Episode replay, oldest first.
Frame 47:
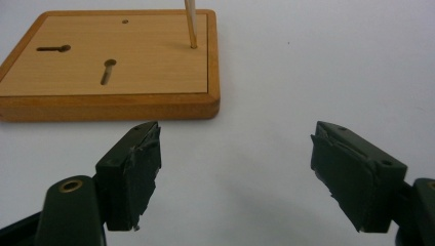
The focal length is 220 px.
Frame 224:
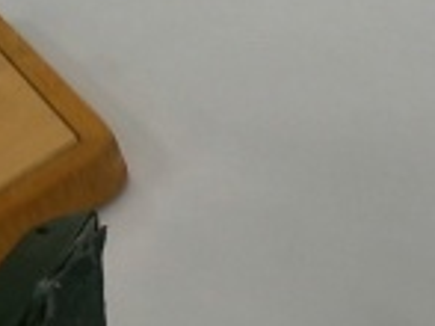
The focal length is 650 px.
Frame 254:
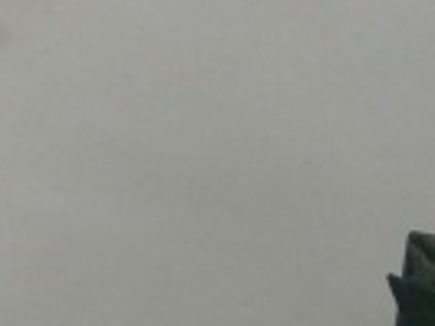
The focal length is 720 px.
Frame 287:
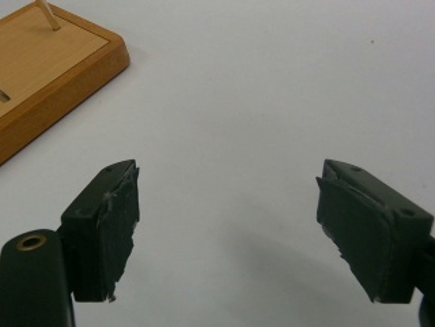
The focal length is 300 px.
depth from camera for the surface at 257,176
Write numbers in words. sixteen centimetres
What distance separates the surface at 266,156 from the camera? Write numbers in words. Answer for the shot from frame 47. sixteen centimetres
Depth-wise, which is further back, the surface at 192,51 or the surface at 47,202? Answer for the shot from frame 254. the surface at 192,51
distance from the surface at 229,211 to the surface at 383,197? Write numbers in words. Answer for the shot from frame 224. four centimetres
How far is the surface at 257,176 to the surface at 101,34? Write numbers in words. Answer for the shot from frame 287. fifteen centimetres
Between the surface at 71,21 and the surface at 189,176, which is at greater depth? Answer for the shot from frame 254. the surface at 71,21
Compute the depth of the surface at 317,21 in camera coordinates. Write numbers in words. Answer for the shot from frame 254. twenty-three centimetres
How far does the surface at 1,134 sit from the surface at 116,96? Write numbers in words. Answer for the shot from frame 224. five centimetres
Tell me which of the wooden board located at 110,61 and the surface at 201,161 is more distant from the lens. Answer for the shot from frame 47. the wooden board located at 110,61
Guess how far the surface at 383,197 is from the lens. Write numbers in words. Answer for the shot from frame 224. eighteen centimetres
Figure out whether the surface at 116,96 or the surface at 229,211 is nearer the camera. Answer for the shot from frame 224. the surface at 229,211
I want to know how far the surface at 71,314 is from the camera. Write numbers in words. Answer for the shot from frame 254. sixteen centimetres
